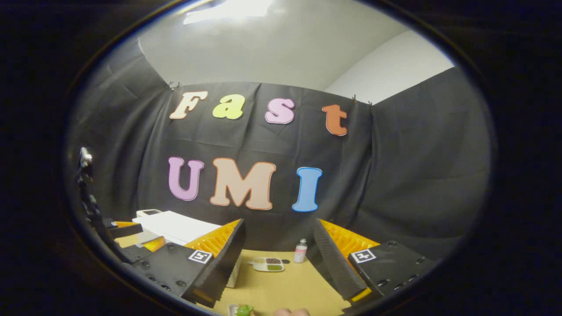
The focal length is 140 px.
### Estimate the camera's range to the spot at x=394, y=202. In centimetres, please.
57.8cm.

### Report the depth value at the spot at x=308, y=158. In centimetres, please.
87.8cm.

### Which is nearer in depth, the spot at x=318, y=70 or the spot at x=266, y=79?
The spot at x=318, y=70.

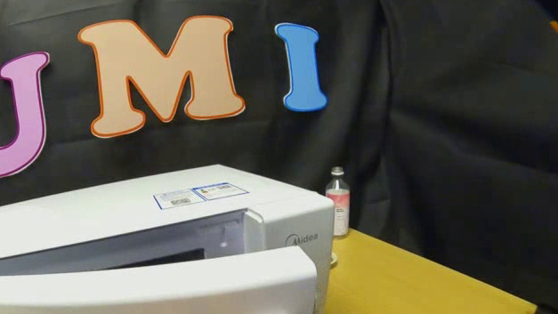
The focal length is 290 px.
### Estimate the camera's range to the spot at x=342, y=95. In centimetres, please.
78.5cm.

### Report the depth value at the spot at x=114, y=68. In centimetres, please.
50.2cm.

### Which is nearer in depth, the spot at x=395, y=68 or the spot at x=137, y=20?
The spot at x=137, y=20.

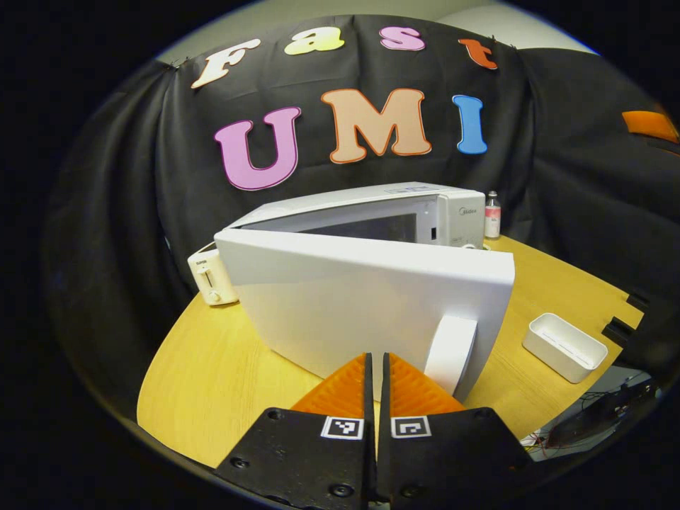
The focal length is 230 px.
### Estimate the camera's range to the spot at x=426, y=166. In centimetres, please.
65.7cm.

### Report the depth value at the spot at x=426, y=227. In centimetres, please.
32.4cm.

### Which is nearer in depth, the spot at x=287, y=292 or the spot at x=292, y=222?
The spot at x=287, y=292.

